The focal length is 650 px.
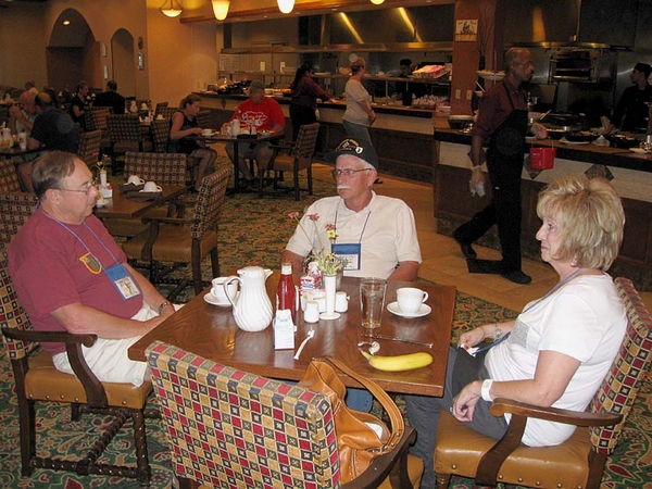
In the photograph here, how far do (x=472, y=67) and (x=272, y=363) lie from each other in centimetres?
757

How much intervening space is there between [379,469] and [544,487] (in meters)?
0.72

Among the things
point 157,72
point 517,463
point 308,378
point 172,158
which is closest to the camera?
point 308,378

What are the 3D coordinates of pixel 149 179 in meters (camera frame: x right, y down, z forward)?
(-1.42, -0.52, 5.24)

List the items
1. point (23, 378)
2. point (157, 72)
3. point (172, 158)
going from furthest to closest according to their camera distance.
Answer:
1. point (157, 72)
2. point (172, 158)
3. point (23, 378)

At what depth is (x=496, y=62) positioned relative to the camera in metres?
7.89

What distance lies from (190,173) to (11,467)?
694 cm

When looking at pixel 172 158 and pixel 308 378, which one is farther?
pixel 172 158

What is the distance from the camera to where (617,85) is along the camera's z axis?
9.48 metres

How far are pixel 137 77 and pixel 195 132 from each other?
767cm

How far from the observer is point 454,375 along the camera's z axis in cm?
241

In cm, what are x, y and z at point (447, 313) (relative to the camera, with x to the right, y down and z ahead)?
(46, 26, 247)

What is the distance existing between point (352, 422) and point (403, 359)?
1.21 ft

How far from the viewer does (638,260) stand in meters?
5.07

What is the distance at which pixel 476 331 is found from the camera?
2.48m

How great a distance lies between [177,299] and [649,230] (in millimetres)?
3609

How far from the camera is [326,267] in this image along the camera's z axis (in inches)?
94.9

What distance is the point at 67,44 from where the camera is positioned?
66.8 ft

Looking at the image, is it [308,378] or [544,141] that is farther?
[544,141]

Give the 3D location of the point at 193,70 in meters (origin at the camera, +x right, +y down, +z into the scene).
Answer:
(-3.11, -4.11, 15.31)

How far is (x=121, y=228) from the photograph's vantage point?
5.02 metres

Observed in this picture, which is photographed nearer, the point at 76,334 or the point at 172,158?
the point at 76,334

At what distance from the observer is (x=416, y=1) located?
9.72 m
